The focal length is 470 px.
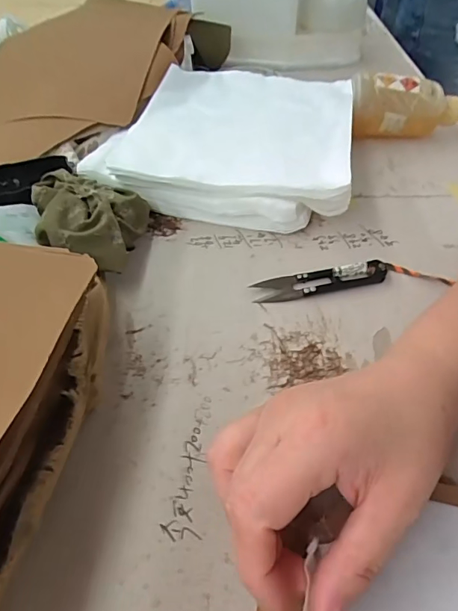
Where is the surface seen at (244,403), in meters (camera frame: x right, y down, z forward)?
(0.010, 0.060, 0.286)

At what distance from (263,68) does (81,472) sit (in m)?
0.624

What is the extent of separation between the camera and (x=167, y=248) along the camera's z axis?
0.391 m

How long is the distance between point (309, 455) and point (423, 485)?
0.051 m

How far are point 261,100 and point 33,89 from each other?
1.149ft

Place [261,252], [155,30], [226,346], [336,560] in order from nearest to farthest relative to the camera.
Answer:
[336,560]
[226,346]
[261,252]
[155,30]

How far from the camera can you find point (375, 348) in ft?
1.033

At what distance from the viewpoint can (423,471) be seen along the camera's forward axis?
194 mm

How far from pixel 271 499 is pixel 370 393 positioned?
6.4cm

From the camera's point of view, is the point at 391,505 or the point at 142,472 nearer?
the point at 391,505

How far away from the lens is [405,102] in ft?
1.626

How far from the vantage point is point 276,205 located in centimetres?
38.8

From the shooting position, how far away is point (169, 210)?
1.375 ft

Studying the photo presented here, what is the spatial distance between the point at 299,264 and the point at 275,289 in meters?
0.036

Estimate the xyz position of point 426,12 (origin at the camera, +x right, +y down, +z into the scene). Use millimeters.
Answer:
(435, -647, 1029)

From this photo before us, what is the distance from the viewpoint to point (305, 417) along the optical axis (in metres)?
0.194

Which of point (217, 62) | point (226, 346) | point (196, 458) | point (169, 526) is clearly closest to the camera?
point (169, 526)

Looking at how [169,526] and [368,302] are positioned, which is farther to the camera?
[368,302]

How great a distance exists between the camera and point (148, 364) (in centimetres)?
30.6

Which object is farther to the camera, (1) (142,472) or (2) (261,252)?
(2) (261,252)

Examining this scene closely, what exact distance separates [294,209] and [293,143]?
0.122m

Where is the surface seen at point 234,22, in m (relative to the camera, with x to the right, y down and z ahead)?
(0.011, -0.512, 0.839)

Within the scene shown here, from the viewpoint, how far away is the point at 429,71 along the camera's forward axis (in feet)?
3.567
